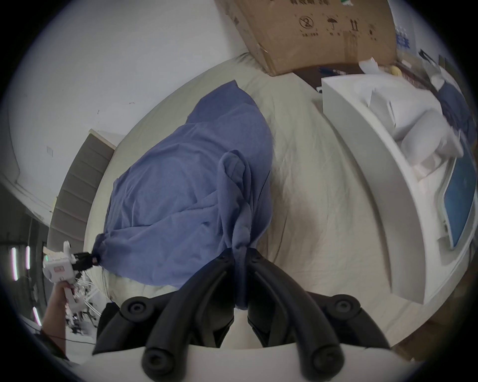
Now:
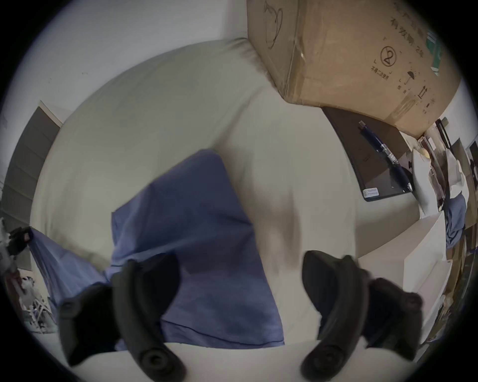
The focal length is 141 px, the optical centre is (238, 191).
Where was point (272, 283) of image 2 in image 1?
[268, 122]
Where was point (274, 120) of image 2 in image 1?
[264, 83]
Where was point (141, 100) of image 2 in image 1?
[197, 99]
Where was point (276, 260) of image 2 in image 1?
[268, 115]
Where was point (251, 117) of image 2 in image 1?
[254, 86]
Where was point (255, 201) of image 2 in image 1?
[257, 104]
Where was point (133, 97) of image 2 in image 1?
[190, 100]
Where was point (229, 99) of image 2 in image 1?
[243, 84]
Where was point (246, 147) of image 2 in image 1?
[252, 94]
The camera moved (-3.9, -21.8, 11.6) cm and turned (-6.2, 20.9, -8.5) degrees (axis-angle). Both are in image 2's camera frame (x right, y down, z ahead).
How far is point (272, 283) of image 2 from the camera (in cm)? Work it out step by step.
In image 1: (268, 122)
Lens distortion: too large to triangulate
Depth by eye ≈ 10.1 cm
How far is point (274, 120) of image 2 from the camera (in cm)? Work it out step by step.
In image 1: (264, 83)
Lens distortion: too large to triangulate
Depth by eye ≈ 16.2 cm
